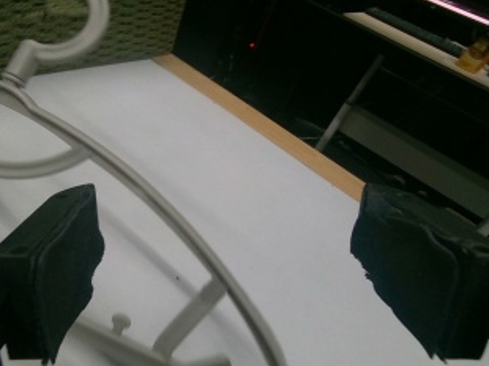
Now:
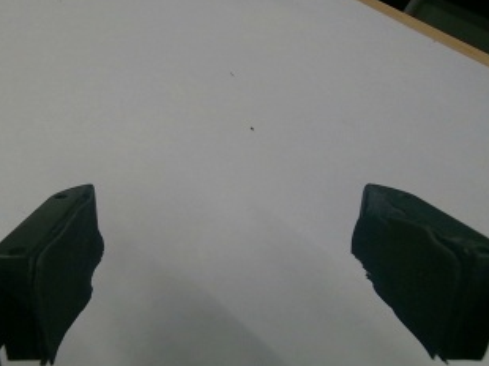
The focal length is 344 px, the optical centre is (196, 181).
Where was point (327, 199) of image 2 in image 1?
[227, 341]
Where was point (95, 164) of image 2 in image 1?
hidden
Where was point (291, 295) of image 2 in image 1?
out of view
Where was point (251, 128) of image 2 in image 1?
[177, 276]
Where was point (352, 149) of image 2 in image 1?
[253, 293]
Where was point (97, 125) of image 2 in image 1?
hidden
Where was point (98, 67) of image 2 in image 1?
hidden
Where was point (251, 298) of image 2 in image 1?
out of view
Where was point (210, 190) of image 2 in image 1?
[138, 336]
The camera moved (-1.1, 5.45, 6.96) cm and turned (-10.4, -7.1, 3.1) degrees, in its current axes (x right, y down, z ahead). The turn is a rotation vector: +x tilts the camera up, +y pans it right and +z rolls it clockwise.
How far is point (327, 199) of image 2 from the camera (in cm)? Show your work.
Same point in image 1: (227, 341)
Lens distortion: small
Without the rotation = (227, 341) rotated by (10.4, 7.1, -3.1) degrees = (274, 270)
Parallax in y = 270 − 199 = 71 px
Pixels from centre = 270 − 181 = 89 px
Depth = (focal length × move down − pixels from centre × move ahead) / parallax = (344 × 5.45 − 89 × 6.96) / 71 = (1874.8 − 619.44) / 71 = 1255.36 / 71 = 17.7 cm
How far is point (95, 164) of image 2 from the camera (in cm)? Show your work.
Same point in image 1: hidden, so can't triangulate
Depth ≈ 16.1 cm
